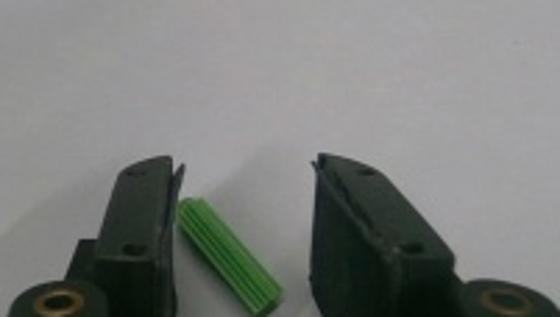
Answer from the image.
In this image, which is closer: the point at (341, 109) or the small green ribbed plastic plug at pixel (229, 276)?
The small green ribbed plastic plug at pixel (229, 276)

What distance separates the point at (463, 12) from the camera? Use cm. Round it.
Approx. 16 centimeters

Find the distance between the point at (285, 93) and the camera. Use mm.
Approx. 137 millimeters

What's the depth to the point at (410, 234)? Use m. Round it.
Approx. 0.08 meters

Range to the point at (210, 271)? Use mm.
Approx. 113 millimeters

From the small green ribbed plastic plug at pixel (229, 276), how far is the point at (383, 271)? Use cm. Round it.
Approx. 4 centimeters

